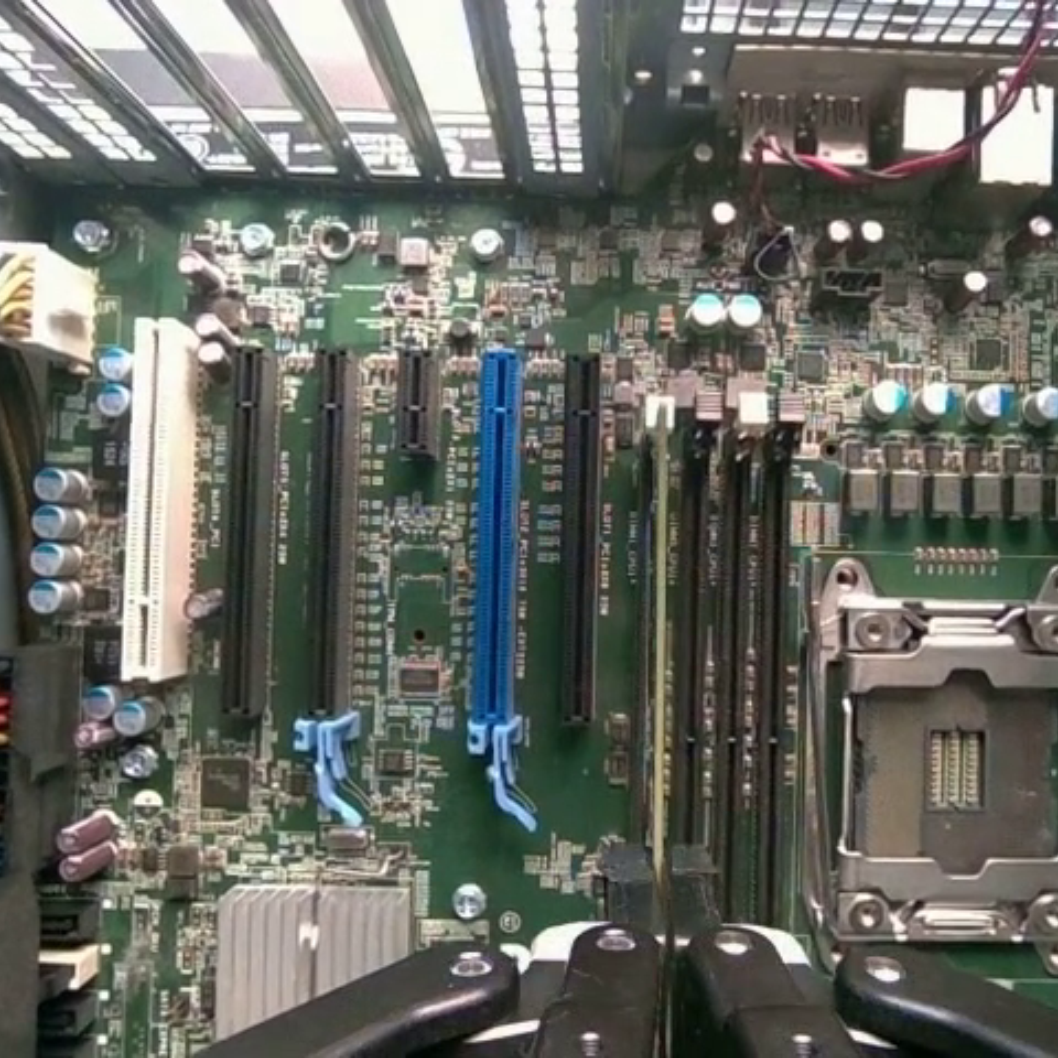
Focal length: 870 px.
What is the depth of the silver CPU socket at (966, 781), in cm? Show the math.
True span ≈ 8.4 cm
Opposite edges: (962, 601), (971, 941)
Span in pixels = √((971 − 962)² + (941 − 601)²) = 340 px
Distance from the camera = focal length × true span ÷ span in pixels = 870 × 8.4 ÷ 340 = 21.5 cm
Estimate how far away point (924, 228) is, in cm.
22.4
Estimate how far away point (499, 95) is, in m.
0.17
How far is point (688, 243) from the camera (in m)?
0.22
